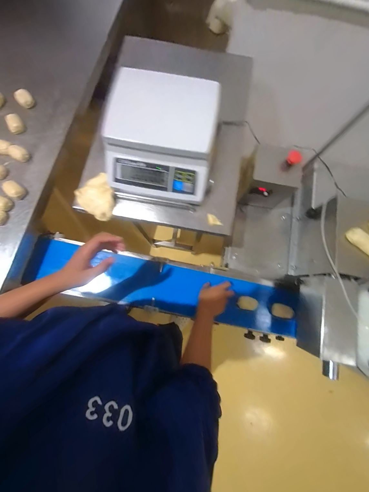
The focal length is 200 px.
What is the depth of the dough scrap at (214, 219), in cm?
50.6
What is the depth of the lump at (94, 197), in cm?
51.4
